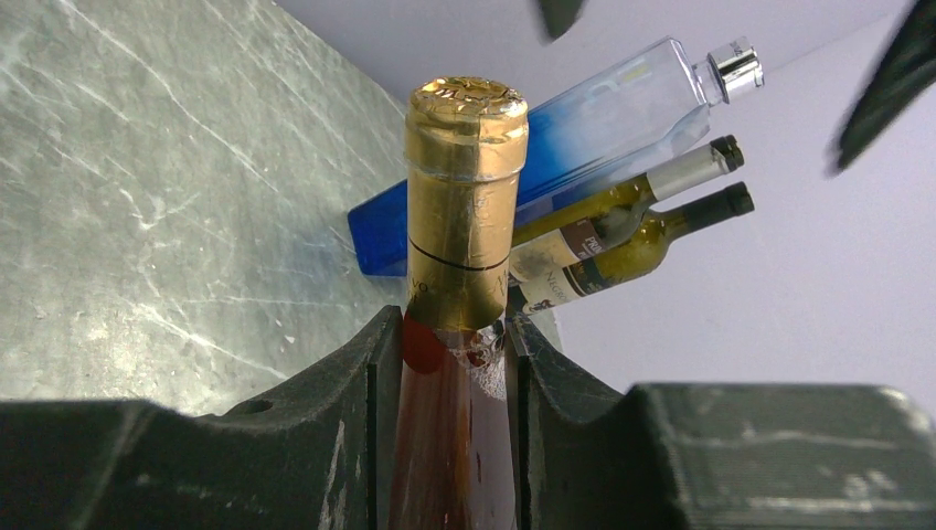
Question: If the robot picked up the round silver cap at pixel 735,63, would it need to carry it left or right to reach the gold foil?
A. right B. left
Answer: B. left

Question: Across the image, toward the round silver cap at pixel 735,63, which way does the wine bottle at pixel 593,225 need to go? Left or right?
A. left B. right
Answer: B. right

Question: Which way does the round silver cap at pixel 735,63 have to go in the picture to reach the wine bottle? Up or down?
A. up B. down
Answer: B. down

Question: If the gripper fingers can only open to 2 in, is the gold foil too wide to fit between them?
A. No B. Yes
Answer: A. No

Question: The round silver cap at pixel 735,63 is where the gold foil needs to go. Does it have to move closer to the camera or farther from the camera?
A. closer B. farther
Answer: B. farther

